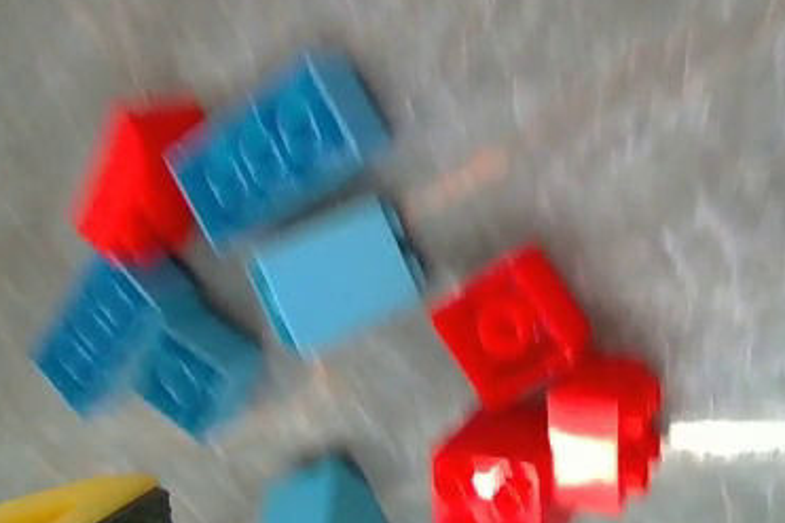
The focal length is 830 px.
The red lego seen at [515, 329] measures 0.037 m across.
